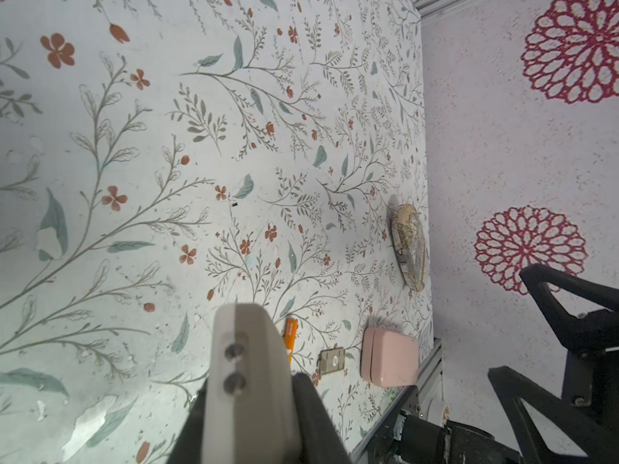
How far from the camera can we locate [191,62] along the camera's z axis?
0.208 m

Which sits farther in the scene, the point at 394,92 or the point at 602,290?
the point at 394,92

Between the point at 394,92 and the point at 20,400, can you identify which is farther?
the point at 394,92

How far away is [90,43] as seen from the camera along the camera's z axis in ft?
0.496

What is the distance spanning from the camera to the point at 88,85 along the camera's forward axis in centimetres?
15.0

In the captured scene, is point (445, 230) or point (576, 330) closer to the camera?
point (576, 330)

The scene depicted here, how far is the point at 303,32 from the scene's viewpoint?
0.330 metres

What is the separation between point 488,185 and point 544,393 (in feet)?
1.996

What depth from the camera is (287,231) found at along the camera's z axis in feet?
0.994

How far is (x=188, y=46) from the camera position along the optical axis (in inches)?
8.12

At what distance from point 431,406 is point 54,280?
0.749 metres

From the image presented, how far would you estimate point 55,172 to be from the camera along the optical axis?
0.138 metres

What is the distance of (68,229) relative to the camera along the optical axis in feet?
0.471

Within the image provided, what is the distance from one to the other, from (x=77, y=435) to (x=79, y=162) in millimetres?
142

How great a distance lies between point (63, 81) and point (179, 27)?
95 millimetres

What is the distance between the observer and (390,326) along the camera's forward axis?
0.531 metres

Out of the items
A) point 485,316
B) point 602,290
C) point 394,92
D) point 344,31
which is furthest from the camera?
point 485,316

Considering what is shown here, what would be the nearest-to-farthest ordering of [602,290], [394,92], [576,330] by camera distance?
[602,290], [576,330], [394,92]

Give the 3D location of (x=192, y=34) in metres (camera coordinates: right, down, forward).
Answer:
(-0.089, -0.140, 0.209)

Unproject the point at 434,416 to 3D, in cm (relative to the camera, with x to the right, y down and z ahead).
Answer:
(25.9, 37.2, 71.7)

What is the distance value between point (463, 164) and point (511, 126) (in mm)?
105

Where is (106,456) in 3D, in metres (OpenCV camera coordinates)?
(-0.119, 0.123, 0.161)

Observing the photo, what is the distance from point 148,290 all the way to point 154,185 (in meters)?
0.065
